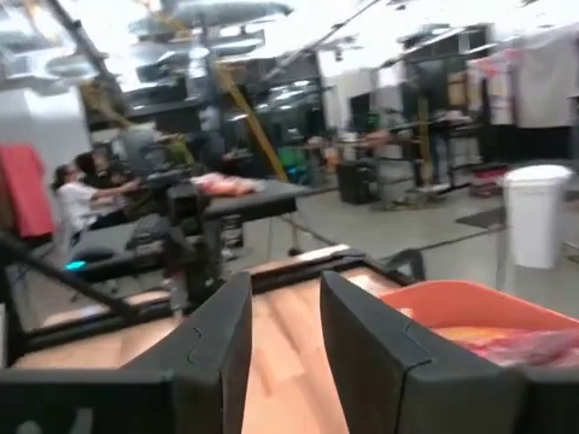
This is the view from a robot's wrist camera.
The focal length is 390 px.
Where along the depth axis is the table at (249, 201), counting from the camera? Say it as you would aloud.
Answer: One hundred sixteen centimetres
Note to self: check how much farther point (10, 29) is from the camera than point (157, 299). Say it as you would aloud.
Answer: Three hundred fifty-eight centimetres
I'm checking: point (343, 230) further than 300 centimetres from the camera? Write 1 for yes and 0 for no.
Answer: 1
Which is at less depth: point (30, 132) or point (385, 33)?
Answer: Point (30, 132)
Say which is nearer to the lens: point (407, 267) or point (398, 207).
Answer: Point (407, 267)
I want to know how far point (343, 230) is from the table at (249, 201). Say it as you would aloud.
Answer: Three hundred three centimetres
